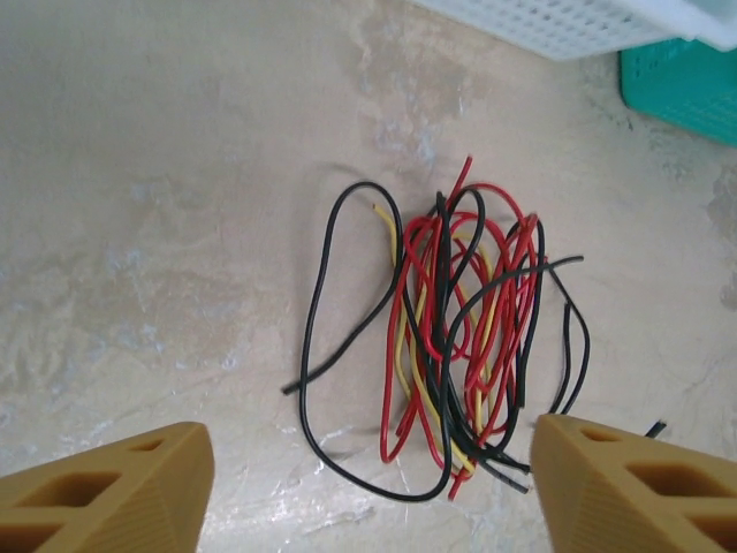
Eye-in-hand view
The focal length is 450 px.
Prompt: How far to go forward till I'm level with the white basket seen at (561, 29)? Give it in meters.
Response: Moving straight along its axis, the tool tip reaches the level of the white basket seen at (561, 29) after 0.232 meters.

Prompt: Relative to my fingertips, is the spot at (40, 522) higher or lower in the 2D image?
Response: In the 2D image, the spot at (40, 522) appears lower than the fingertips.

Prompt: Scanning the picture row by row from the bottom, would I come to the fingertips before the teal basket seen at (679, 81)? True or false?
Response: True.

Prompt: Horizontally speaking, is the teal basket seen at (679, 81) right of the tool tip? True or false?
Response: true

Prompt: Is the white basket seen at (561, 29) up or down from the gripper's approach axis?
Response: For pointing at the white basket seen at (561, 29), the required vertical shift in the tool frame is up.

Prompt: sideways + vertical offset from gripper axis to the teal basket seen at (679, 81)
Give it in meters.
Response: The in-plane displacement from the gripper axis to the teal basket seen at (679, 81) amounts to 0.224 meters right and 0.056 meters up.

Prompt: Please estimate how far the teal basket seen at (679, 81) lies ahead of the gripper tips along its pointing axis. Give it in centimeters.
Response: Moving straight along its axis, the tool tip reaches the level of the teal basket seen at (679, 81) after 28.0 centimeters.

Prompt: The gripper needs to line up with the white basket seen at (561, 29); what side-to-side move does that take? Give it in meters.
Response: To be in line with the white basket seen at (561, 29), the fingertips should slide 0.115 meters right.

